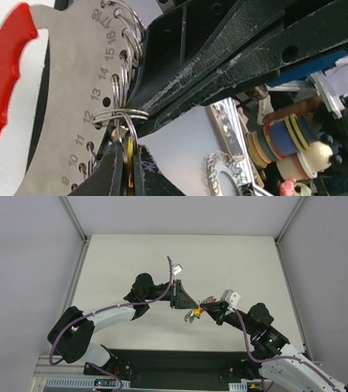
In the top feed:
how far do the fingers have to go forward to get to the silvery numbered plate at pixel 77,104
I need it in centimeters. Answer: Approximately 2.0 centimeters.
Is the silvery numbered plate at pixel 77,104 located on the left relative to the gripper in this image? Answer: Yes
